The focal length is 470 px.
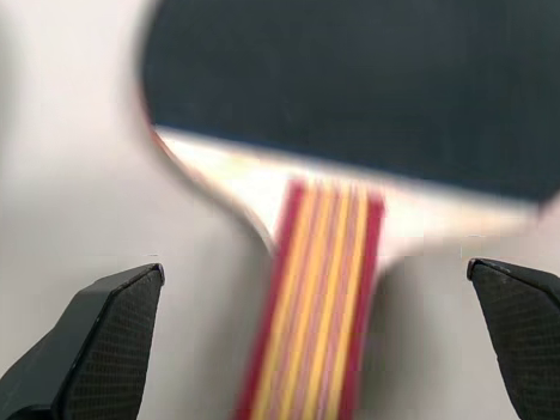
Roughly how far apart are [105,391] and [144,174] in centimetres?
10.1

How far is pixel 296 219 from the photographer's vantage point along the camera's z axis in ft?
0.40

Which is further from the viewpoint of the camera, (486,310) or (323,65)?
(323,65)

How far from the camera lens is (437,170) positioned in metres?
0.15

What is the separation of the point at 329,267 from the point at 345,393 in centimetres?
3.0

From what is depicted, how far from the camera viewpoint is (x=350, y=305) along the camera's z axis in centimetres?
12.0

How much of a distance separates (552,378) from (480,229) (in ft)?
0.24

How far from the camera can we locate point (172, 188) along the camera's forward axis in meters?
0.16

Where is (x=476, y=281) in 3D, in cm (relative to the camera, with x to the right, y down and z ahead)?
(4.4, 1.6, 10.5)

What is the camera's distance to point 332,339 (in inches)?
4.52

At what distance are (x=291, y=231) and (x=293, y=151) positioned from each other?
0.03 m

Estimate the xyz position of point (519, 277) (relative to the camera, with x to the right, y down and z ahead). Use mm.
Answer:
(45, 13, 89)

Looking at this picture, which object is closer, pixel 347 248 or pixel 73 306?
pixel 73 306

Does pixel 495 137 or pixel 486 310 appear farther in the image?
pixel 495 137

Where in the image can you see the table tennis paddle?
[366,83]

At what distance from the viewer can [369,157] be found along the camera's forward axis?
0.484 ft

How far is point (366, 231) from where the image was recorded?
4.86 inches

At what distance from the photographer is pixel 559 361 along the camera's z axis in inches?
2.94
